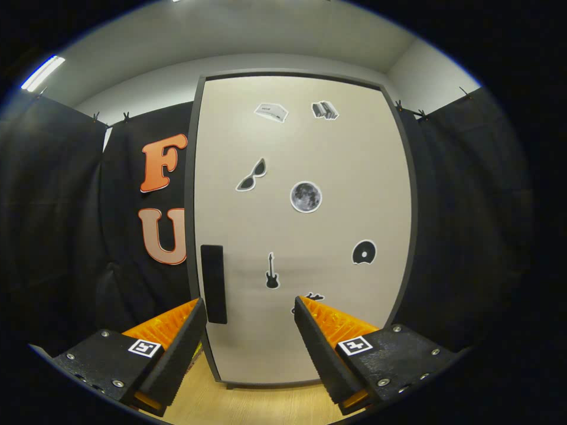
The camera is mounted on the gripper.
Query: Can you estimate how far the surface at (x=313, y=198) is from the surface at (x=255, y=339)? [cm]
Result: Approximately 25.3 centimeters
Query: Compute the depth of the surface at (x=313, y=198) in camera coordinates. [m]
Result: Approximately 0.242 meters
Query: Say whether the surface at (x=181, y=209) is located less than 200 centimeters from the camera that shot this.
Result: Yep
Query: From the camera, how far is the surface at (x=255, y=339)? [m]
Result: Approximately 0.233 meters
